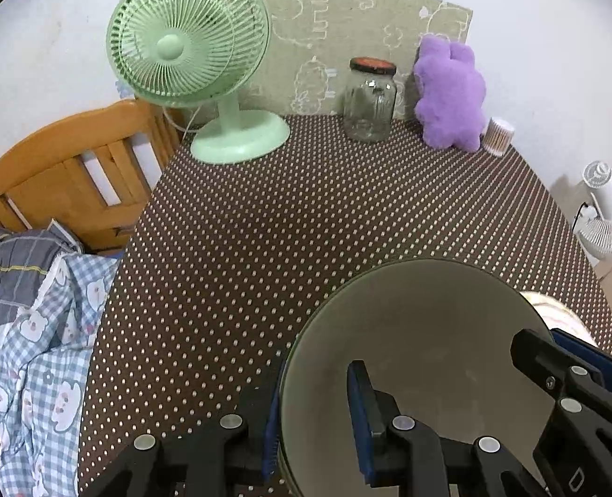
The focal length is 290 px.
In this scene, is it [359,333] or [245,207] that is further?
[245,207]

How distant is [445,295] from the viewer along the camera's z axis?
120 millimetres

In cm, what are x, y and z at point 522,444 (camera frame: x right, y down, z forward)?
(10.1, 8.6, 8.1)

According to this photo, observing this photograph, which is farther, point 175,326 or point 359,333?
point 175,326

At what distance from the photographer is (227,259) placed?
30.8cm

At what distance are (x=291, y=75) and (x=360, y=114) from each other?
174 mm

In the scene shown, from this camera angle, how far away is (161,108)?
0.464m

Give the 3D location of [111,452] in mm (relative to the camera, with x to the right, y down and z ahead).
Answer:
(-184, 176, 169)

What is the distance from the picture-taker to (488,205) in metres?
0.366

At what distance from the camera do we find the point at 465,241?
1.051 ft

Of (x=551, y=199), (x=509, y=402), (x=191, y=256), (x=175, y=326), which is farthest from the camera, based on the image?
(x=551, y=199)

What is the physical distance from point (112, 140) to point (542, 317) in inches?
30.74

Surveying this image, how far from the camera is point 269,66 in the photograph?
46.0 centimetres

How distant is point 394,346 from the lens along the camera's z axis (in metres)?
0.125

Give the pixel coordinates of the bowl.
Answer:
[413, 367]

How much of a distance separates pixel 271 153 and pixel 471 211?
31.2 cm

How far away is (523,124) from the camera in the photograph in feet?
1.639

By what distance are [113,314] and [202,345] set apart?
123 mm
